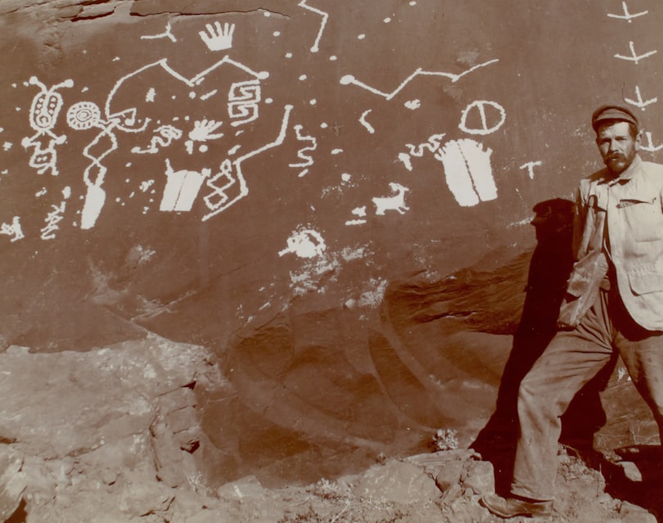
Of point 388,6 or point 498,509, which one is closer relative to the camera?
point 498,509

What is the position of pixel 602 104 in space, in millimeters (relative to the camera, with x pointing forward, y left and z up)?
(3241, -1445, 838)

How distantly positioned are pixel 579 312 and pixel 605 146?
773mm

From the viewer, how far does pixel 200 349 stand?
3.16m

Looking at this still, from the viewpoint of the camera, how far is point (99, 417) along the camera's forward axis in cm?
308

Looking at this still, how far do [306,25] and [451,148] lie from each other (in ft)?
4.03

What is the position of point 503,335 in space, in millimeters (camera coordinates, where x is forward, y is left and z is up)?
(3261, -918, -392)

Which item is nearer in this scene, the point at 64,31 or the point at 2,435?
the point at 2,435

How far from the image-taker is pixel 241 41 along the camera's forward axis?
3729mm

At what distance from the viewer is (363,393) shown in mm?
3188

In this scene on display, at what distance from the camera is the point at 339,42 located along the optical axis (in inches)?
143

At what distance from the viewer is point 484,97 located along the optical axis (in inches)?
134

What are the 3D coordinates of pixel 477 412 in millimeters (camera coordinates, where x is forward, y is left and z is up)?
(3257, -776, -804)

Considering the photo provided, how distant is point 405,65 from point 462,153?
2.18 ft

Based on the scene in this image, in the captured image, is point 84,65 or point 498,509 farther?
point 84,65

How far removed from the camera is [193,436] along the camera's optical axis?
3149 mm

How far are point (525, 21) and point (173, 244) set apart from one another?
2.40 meters

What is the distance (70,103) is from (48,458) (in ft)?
6.93

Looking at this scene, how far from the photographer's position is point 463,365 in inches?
128

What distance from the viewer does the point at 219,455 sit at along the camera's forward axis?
3158mm

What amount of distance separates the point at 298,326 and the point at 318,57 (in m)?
1.63
